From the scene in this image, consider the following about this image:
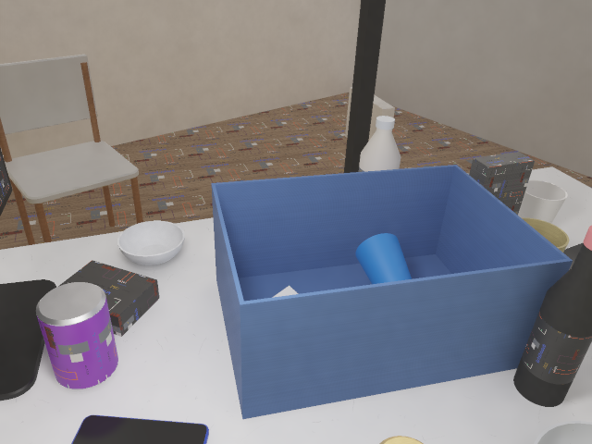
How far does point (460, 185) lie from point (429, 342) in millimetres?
289

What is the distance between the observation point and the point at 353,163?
2.578 metres

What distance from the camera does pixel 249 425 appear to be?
566mm

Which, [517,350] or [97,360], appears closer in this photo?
[97,360]

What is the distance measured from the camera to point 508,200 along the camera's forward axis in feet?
2.634

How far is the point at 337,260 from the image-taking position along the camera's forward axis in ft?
2.686

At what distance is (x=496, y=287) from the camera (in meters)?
0.561

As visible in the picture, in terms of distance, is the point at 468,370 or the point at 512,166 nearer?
the point at 468,370

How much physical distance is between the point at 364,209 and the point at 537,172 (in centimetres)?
62.1

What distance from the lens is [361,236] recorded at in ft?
2.641

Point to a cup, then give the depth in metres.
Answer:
(383, 259), 0.692 metres

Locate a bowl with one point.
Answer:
(151, 242)

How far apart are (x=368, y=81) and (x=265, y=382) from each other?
80.35 inches

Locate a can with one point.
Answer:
(78,335)

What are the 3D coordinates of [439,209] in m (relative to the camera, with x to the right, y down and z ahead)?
(0.234, -0.020, 0.817)

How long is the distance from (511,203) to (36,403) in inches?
28.61

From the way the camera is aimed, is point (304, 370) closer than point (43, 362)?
Yes

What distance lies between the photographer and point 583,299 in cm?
53.0

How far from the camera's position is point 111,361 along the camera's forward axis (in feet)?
1.995

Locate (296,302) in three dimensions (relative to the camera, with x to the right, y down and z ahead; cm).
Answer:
(0.0, 7.9, 49.9)
